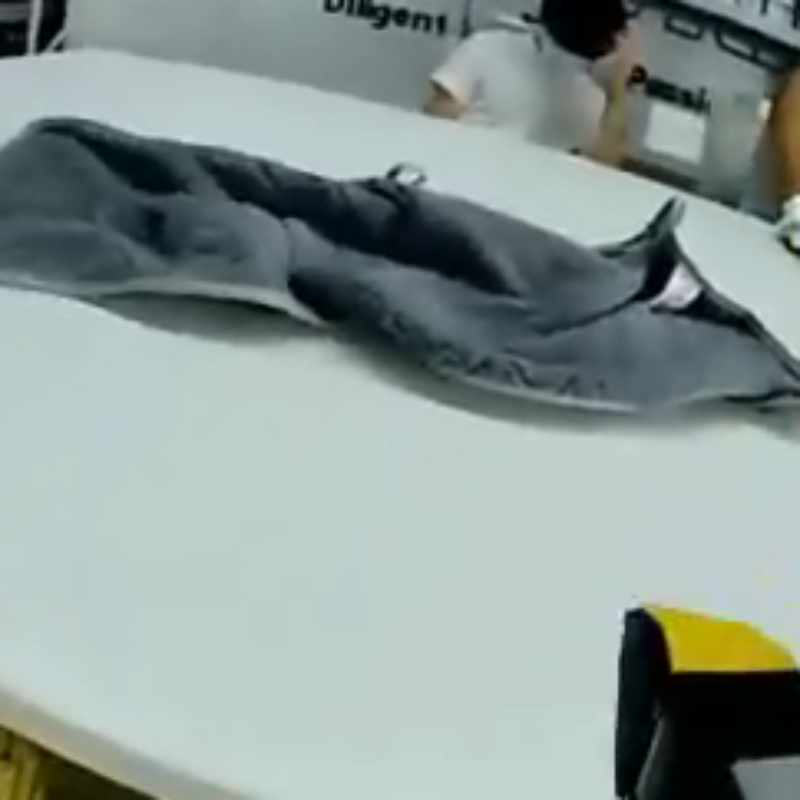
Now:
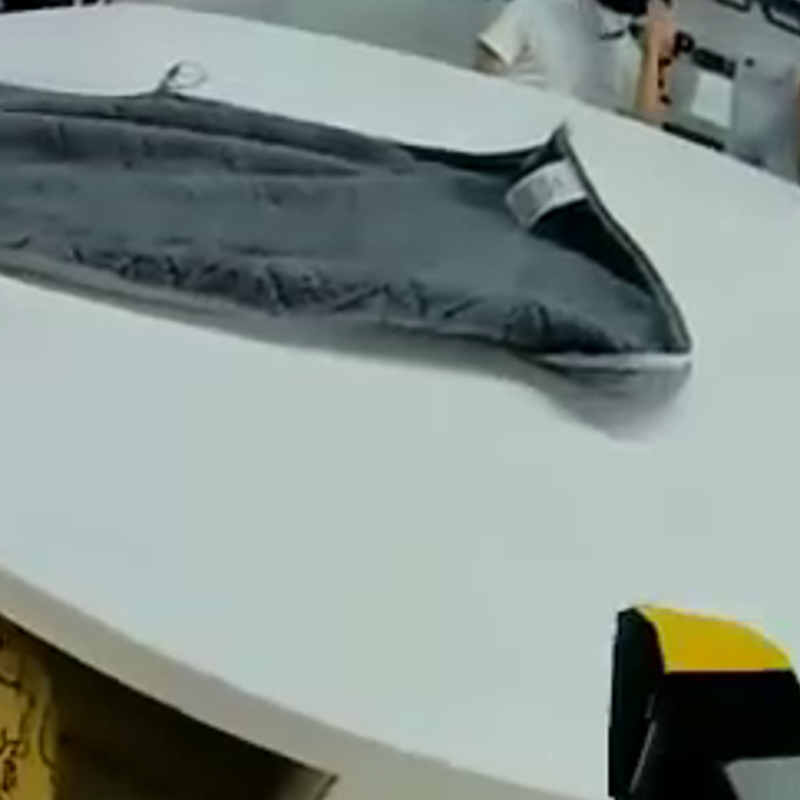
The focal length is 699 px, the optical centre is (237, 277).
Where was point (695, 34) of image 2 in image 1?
[648, 65]
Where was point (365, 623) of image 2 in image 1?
[373, 731]
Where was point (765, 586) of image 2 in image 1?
hidden
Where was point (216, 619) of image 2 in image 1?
[235, 739]
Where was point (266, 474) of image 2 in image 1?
[268, 589]
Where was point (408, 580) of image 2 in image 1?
[409, 685]
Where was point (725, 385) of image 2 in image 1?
[696, 452]
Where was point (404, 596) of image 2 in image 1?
[408, 702]
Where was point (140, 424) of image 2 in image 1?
[141, 543]
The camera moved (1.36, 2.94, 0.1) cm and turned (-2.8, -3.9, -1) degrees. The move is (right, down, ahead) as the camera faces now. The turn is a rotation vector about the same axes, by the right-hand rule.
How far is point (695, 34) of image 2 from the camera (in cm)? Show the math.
In image 1: (648, 65)
Lens distortion: too large to triangulate
Estimated depth: about 221.2 cm
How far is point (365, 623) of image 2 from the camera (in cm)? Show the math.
In image 1: (373, 731)
Lens distortion: too large to triangulate
Estimated depth: about 16.6 cm
